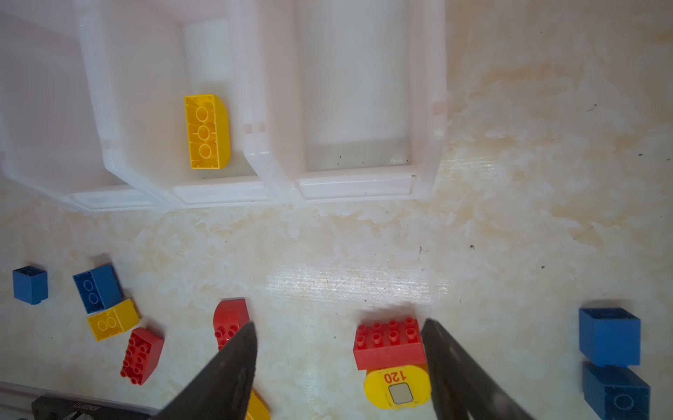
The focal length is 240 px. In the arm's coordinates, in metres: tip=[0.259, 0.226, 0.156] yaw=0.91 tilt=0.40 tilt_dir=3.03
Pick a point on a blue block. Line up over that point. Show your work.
Blue block: pixel (608, 327)
Spot straight below the gripper: (367, 235)
Offset right in the image ≈ 0.198 m
Offset up in the image ≈ -0.059 m
Image right, in the arm's axes = (cos(yaw), sin(yaw)) = (cos(0.91), sin(0.91)) = (0.614, 0.790)
Image up, in the arm's axes = (-sin(yaw), cos(yaw)) = (-0.790, 0.614)
Move = offset right × image right + offset up × image up = 0.198 × (0.614, 0.790) + (-0.059) × (-0.790, 0.614) = (0.168, 0.120) m
Target = tip + move = (0.259, 0.226) + (0.168, 0.120) = (0.427, 0.346) m
Length of the move = √(0.168² + 0.120²) = 0.206 m
Lined up to begin with (within 0.02 m)? 0.206 ≥ 0.02, so no
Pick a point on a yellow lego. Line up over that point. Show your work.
Yellow lego: pixel (204, 107)
Spot straight below the gripper: (367, 235)
Offset right in the image ≈ -0.153 m
Offset up in the image ≈ 0.115 m
Image right, in the arm's axes = (cos(yaw), sin(yaw)) = (cos(0.91), sin(0.91)) = (0.614, 0.790)
Image up, in the arm's axes = (-sin(yaw), cos(yaw)) = (-0.790, 0.614)
Move = offset right × image right + offset up × image up = -0.153 × (0.614, 0.790) + 0.115 × (-0.790, 0.614) = (-0.185, -0.050) m
Target = tip + move = (0.259, 0.226) + (-0.185, -0.050) = (0.074, 0.176) m
Length of the move = √((-0.185)² + (-0.050)²) = 0.192 m
Lined up to begin with (within 0.02 m)? 0.192 ≥ 0.02, so no
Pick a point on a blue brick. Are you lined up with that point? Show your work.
Blue brick: pixel (615, 391)
Spot straight below the gripper: (367, 235)
Offset right in the image ≈ 0.204 m
Offset up in the image ≈ -0.107 m
Image right, in the arm's axes = (cos(yaw), sin(yaw)) = (cos(0.91), sin(0.91)) = (0.614, 0.790)
Image up, in the arm's axes = (-sin(yaw), cos(yaw)) = (-0.790, 0.614)
Move = offset right × image right + offset up × image up = 0.204 × (0.614, 0.790) + (-0.107) × (-0.790, 0.614) = (0.210, 0.095) m
Target = tip + move = (0.259, 0.226) + (0.210, 0.095) = (0.469, 0.321) m
Length of the move = √(0.210² + 0.095²) = 0.230 m
Lined up (within 0.02 m)? 0.230 ≥ 0.02, so no
